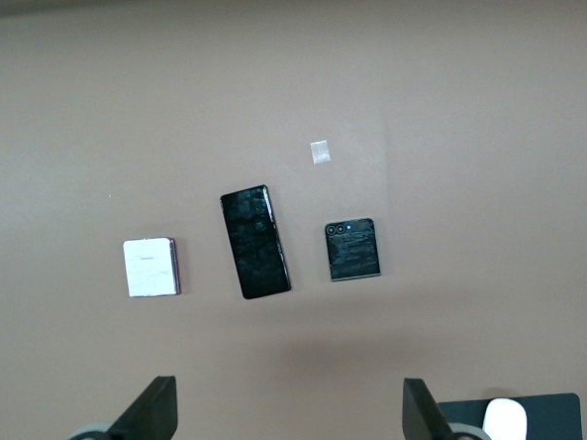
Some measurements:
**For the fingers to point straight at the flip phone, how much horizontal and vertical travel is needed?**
6.3 centimeters right, then 1.7 centimeters up

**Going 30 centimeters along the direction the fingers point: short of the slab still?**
yep

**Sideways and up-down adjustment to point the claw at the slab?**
7.9 centimeters left, then 2.7 centimeters up

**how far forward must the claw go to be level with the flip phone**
about 39.0 centimeters

